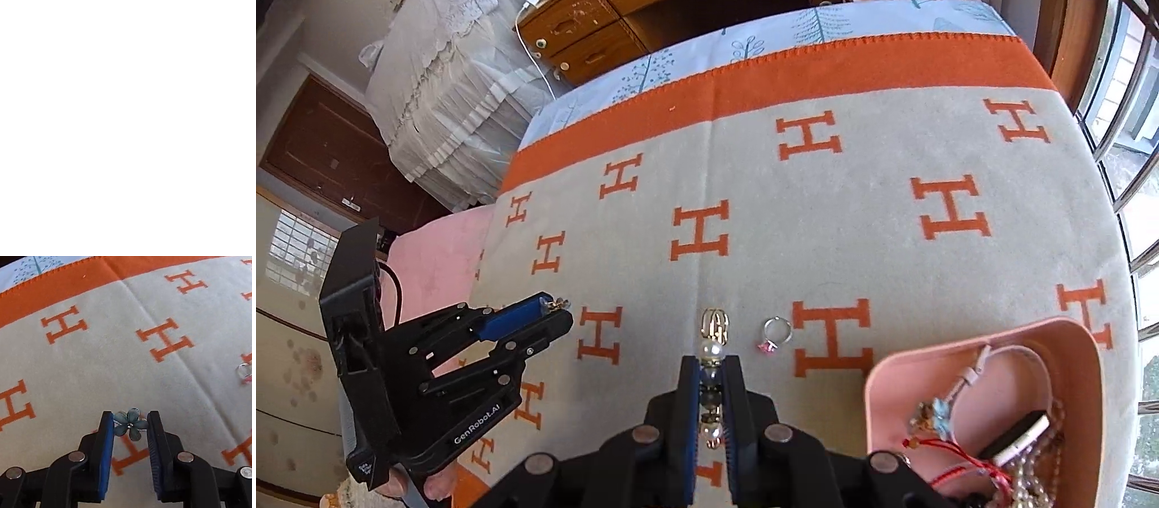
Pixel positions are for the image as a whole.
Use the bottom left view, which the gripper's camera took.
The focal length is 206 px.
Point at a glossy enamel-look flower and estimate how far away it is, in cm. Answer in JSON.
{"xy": [131, 423], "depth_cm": 12.8}
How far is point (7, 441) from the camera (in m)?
0.163
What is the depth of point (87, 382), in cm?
19.2
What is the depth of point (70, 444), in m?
0.165
